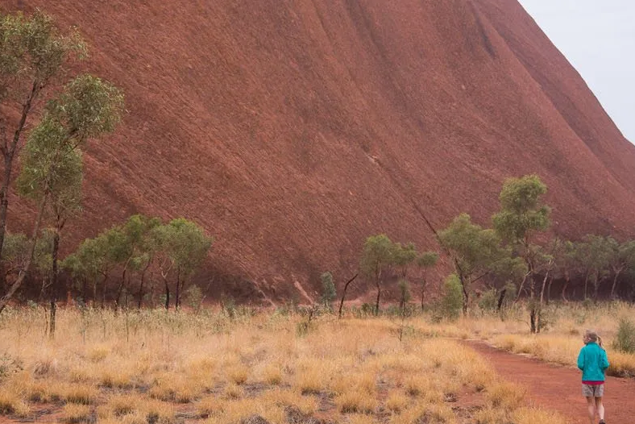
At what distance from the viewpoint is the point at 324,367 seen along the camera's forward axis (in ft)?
44.3

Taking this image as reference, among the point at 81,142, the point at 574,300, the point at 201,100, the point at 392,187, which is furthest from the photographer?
the point at 574,300

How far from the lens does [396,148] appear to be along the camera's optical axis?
56.1 metres

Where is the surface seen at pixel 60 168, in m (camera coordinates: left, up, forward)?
(5.80, 0.99, 15.77)

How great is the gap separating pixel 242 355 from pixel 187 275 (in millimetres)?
17895

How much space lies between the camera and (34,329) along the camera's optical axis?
60.8 feet

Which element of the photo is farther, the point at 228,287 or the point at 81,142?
the point at 228,287

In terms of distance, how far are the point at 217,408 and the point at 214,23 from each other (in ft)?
132

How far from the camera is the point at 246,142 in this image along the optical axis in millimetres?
43841

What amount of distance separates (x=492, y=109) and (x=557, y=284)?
1891 cm

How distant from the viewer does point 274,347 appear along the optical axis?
16882mm

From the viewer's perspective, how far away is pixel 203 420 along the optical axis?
378 inches

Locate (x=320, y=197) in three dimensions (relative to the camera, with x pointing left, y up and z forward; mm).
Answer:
(-237, 980, 46212)

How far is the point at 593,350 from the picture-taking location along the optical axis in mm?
9168

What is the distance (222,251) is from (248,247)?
2.00 m

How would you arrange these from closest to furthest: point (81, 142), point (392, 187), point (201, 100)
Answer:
point (81, 142), point (201, 100), point (392, 187)

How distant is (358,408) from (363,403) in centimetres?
11

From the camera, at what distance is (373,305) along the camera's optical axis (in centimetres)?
4005

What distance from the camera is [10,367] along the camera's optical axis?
1285 cm

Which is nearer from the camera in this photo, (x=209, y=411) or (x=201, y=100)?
(x=209, y=411)

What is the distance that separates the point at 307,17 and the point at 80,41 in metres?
44.3

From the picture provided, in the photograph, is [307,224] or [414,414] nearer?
[414,414]

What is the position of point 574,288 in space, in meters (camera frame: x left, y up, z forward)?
(-25.24, -7.49, 64.45)
